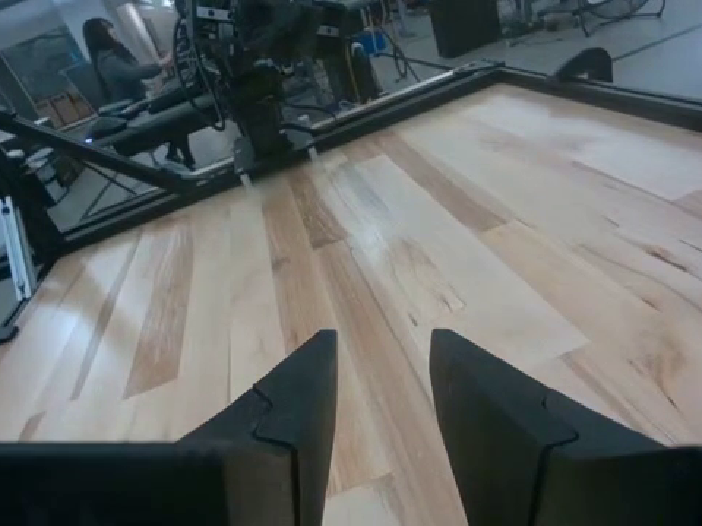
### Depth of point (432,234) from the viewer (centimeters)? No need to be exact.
42

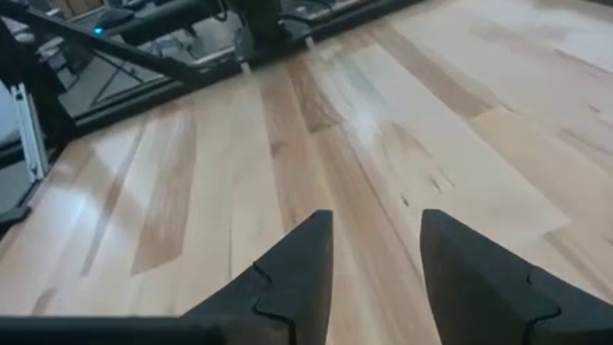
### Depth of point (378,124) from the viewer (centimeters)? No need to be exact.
44

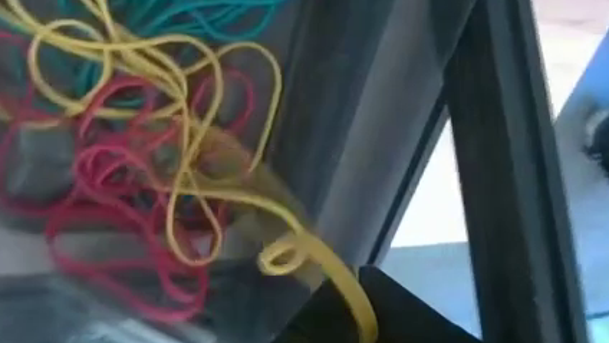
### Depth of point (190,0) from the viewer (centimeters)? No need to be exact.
17

